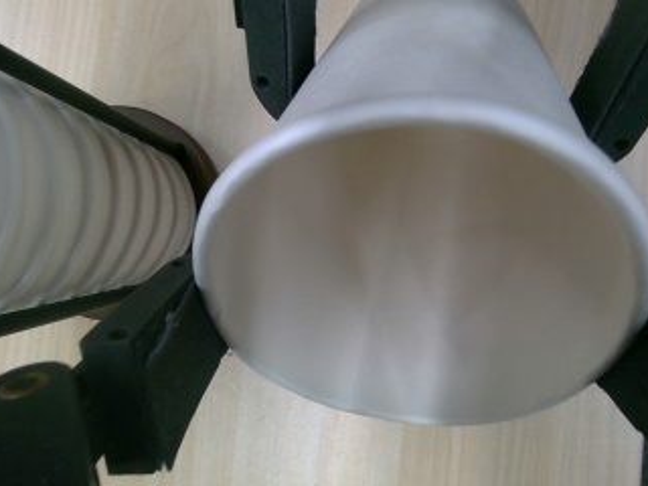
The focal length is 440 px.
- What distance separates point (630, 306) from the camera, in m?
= 0.061
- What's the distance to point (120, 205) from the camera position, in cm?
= 16.4
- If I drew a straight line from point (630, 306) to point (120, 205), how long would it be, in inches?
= 6.2
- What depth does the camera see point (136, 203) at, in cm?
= 17.2
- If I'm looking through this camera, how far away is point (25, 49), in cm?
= 25.1
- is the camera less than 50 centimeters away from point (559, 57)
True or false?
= True
